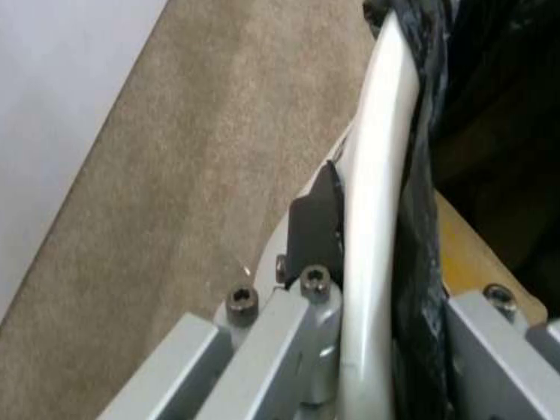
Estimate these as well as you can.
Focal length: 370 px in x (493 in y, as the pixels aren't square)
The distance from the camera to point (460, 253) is 216 mm.
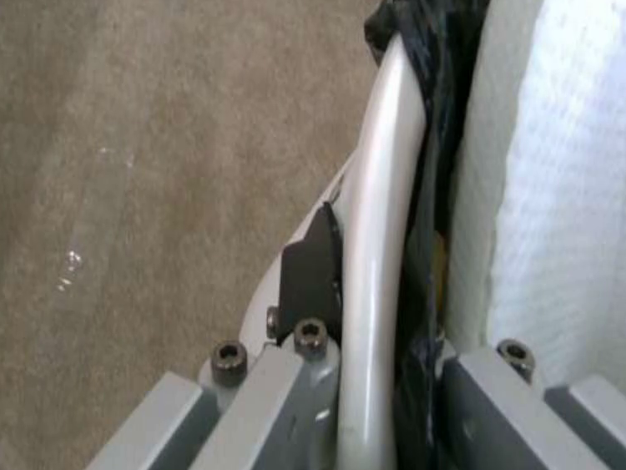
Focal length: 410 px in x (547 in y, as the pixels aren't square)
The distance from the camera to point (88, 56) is 601 mm.
